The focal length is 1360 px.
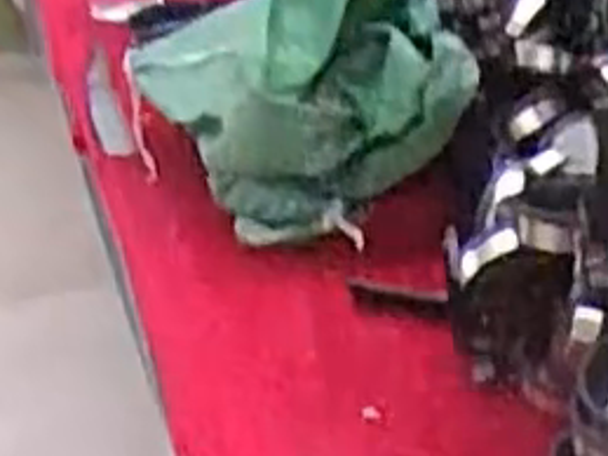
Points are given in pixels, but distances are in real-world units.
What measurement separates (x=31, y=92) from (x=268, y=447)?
2046 millimetres

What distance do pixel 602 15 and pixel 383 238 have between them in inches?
9.07

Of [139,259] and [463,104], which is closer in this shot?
[463,104]

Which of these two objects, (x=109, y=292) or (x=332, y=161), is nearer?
(x=332, y=161)

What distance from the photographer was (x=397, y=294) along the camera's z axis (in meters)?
0.767

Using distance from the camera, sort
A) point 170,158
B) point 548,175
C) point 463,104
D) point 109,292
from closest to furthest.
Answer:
point 548,175, point 463,104, point 170,158, point 109,292

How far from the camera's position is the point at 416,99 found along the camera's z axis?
2.653ft

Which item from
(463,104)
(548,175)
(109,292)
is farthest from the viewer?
(109,292)

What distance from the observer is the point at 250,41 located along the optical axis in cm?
83.0

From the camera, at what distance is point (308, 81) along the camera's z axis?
84.4cm

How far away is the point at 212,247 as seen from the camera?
873 millimetres

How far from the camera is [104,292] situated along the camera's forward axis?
2.238 m

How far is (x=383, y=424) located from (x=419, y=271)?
96 millimetres

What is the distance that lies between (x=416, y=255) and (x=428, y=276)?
1.5cm

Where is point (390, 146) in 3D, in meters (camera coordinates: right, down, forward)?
(0.050, -0.047, 0.785)

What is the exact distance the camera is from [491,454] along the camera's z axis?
665mm

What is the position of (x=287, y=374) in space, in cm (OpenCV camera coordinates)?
(-0.9, 8.4, 77.6)

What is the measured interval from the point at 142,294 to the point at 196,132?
15.9cm

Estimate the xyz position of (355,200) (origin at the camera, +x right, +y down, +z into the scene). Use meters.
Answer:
(0.030, -0.016, 0.799)

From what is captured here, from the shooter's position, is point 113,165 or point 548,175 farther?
point 113,165

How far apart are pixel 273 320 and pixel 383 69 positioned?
16.9 cm

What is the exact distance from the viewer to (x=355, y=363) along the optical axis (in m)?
0.760

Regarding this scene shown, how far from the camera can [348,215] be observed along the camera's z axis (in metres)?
0.799
